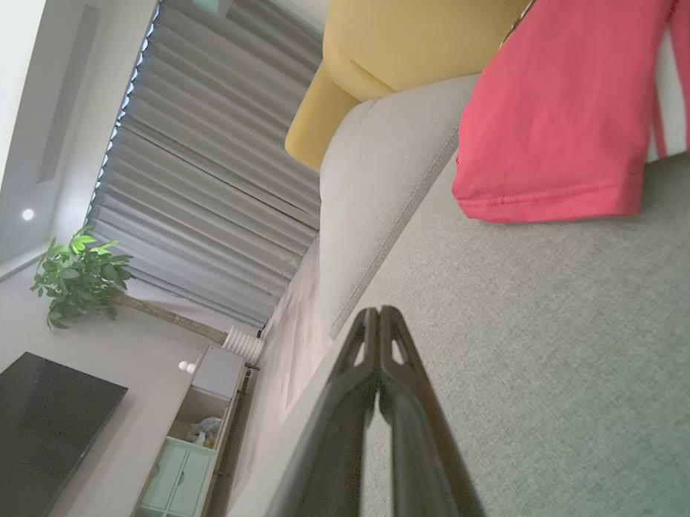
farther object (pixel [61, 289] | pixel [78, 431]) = pixel [61, 289]
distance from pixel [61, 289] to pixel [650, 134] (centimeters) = 365
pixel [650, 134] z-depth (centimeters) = 14
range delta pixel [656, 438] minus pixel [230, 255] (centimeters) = -379
